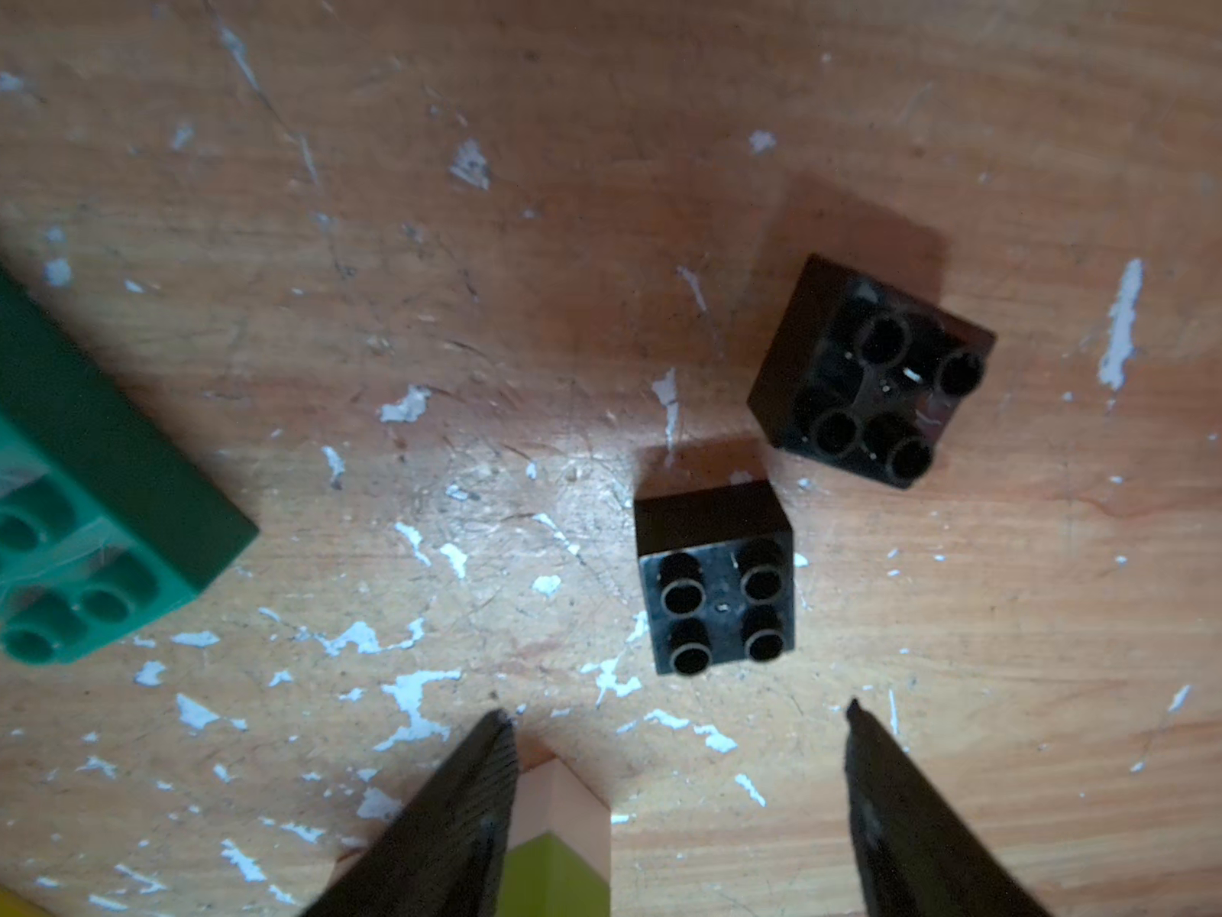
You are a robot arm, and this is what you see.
How wide must the gripper open to fit around the square black brick at (717, 552)? Answer: 3.1 cm
